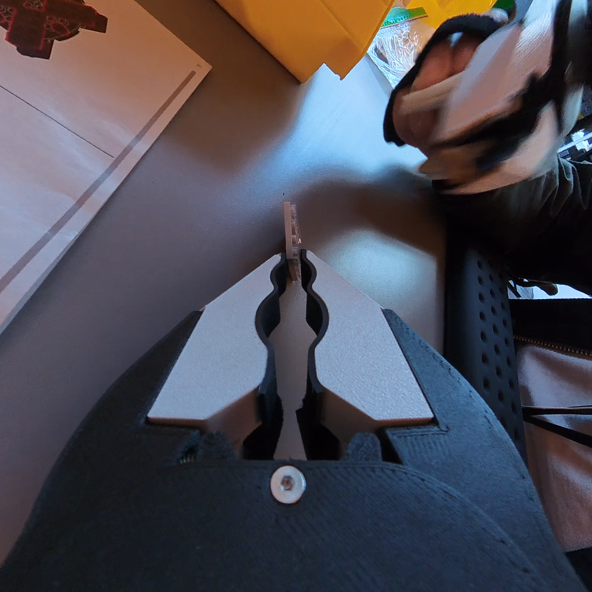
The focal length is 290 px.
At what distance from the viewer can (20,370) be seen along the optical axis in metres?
0.093

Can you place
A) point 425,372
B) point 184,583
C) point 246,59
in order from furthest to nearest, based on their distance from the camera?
point 246,59 → point 425,372 → point 184,583

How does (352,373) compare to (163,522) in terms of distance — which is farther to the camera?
(352,373)

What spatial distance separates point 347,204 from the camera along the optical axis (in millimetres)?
225

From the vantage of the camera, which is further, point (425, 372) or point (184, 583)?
point (425, 372)

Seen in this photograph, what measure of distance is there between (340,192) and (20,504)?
22.6 cm

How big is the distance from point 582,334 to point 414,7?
1.629 feet

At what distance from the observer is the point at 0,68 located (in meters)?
0.107

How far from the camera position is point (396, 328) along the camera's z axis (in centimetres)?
8.9

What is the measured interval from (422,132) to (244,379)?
208 mm

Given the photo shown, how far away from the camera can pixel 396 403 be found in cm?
6.9

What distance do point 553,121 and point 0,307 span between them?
10.41 inches

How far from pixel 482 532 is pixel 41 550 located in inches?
2.72

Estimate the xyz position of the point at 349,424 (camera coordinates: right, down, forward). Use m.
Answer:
(0.012, 0.029, 0.068)

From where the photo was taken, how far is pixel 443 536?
1.81 inches

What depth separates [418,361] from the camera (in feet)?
0.257

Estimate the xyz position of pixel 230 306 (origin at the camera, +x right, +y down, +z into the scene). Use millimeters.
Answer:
(-22, 3, 99)

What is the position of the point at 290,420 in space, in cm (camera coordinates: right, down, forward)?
(-0.2, 6.1, 14.6)

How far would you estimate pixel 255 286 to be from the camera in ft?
0.352

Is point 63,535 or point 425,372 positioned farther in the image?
point 425,372

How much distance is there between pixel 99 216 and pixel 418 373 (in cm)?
13.0

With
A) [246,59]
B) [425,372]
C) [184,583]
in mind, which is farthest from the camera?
[246,59]

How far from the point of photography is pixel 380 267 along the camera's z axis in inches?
9.01
